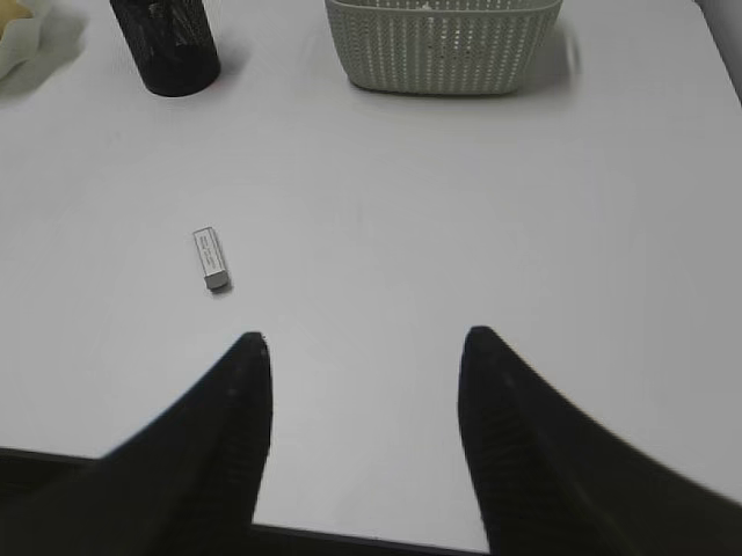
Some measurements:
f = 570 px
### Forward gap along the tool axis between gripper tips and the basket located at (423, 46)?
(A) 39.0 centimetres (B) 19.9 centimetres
A

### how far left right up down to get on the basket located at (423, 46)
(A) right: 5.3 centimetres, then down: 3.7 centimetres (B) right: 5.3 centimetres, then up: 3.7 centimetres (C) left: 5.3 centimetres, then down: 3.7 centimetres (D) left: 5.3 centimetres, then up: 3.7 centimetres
B

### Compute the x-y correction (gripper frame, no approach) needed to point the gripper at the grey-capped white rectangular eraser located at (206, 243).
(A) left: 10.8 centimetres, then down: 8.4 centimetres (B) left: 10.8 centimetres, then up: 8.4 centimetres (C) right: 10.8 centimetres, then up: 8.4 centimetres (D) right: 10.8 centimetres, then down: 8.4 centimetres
A

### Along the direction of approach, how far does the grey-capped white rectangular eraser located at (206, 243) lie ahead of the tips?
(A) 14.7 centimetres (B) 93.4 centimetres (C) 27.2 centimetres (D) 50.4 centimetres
C

